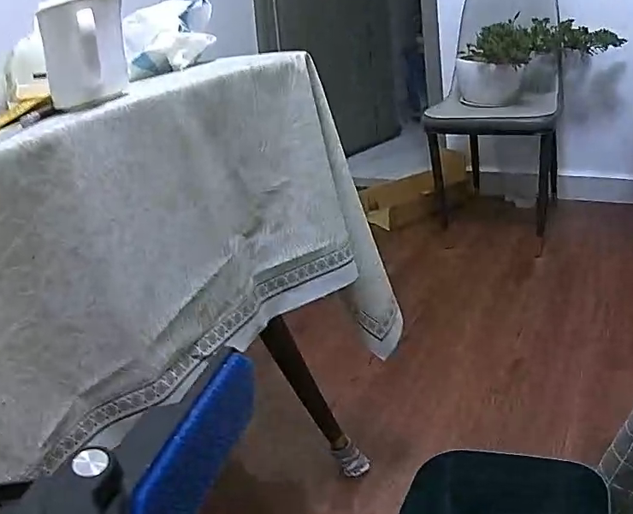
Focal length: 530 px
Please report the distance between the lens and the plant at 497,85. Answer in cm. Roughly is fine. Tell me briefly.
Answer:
I'd say 145cm.
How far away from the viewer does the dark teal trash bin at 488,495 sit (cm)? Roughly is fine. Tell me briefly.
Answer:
Close to 59cm.
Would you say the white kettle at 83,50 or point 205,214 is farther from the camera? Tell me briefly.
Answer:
I think point 205,214.
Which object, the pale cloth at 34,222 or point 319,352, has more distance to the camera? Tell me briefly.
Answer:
Point 319,352 is farther.
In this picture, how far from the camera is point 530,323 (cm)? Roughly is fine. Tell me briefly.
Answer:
121cm, roughly.
